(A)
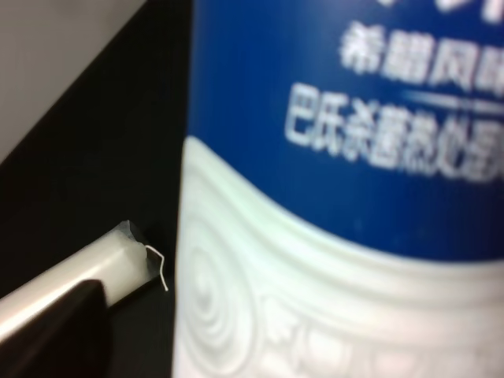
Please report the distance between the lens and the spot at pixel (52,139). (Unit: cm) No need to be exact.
47
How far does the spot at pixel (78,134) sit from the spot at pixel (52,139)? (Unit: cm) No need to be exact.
3
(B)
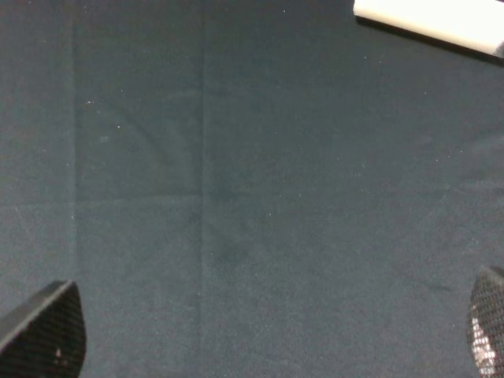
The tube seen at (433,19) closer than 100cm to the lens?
yes
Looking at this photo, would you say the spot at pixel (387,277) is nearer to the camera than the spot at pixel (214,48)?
yes
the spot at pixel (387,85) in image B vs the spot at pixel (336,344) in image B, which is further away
spot at pixel (387,85) in image B
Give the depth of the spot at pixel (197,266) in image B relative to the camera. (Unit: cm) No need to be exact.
36
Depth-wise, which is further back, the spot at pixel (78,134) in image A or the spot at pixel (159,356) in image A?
spot at pixel (78,134) in image A
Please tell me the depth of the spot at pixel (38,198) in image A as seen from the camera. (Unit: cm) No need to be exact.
44
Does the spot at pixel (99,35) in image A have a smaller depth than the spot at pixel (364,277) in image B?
no
